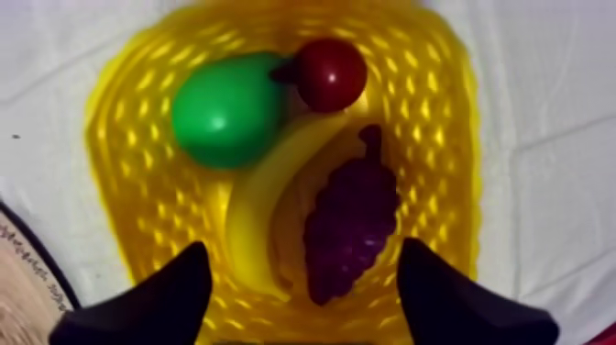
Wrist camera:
Tell me how far into the scene the yellow basket seen at (x=128, y=183) sits, measured from the camera. -> 16.2 cm
I'd like the distance from the camera to the point at (x=279, y=106). -> 20.3 cm
What distance separates the point at (x=585, y=269) from the camera? -> 30.5 cm
